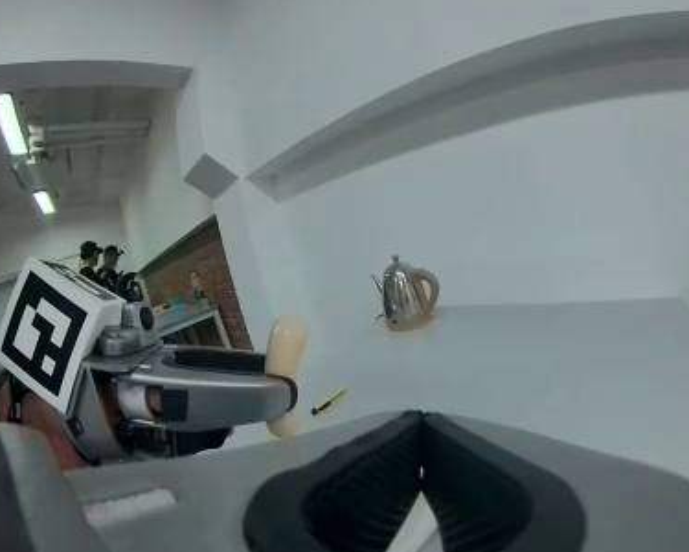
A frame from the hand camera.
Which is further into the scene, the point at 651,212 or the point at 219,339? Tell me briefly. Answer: The point at 219,339 is further away.
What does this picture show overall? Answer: A wide-angle view from a gripper shows a shiny metal kettle and a yellow and black pen-like object on a pale surface, with another gripper bearing a black and white marker at the left and people in the background.
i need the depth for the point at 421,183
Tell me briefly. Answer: Around 86.1 cm.
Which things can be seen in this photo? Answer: In view are a metal kettle, a yellow and black pen-like object, grippers, a black and white square marker, people in dark caps, a brick wall and ceiling lights.
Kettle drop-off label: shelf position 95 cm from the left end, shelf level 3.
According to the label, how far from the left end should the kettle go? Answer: The kettle should go 95 cm from the left end.
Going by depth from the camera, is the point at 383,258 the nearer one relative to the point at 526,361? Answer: no
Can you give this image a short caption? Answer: Metal kettle on a pale surface, seen from a gripper
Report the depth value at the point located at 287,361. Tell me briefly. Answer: Maybe 18.5 cm.
